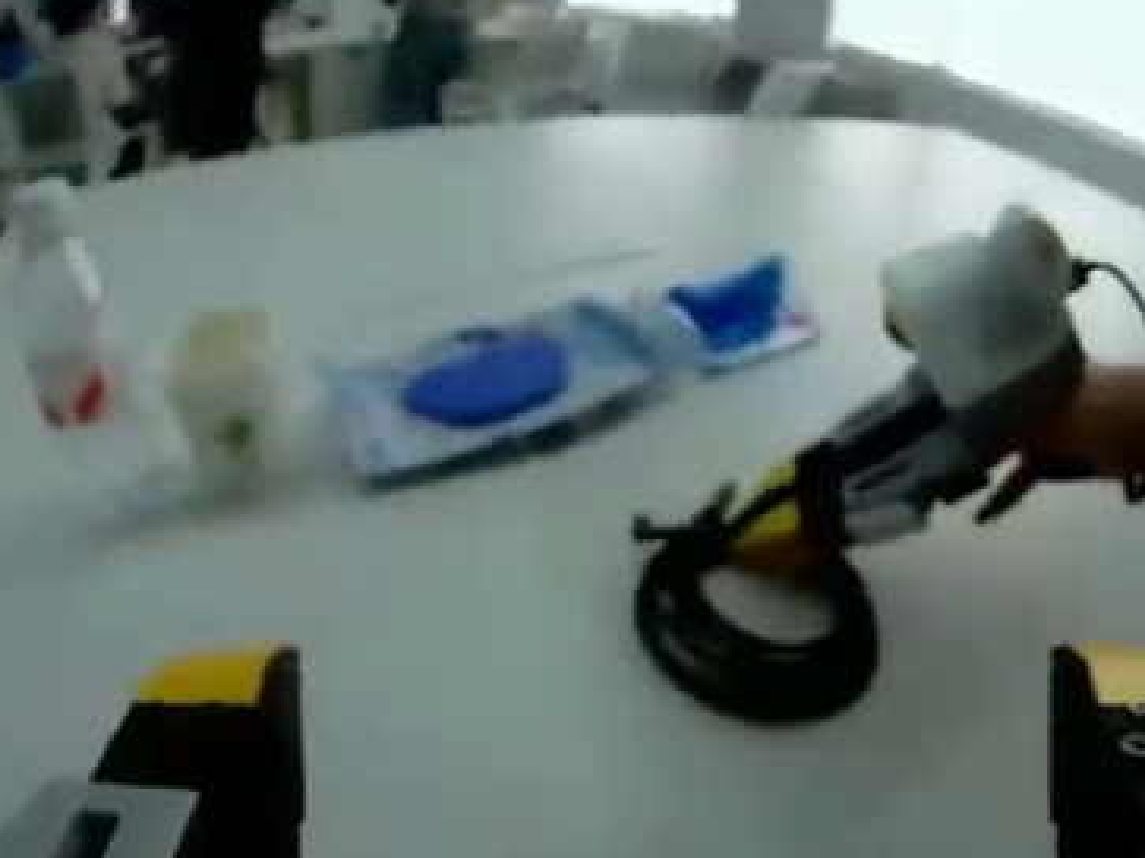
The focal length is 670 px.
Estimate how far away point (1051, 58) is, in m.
1.951
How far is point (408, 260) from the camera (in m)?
0.565
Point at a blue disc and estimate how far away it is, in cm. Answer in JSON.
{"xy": [506, 373], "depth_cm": 40.5}
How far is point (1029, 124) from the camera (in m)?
2.066
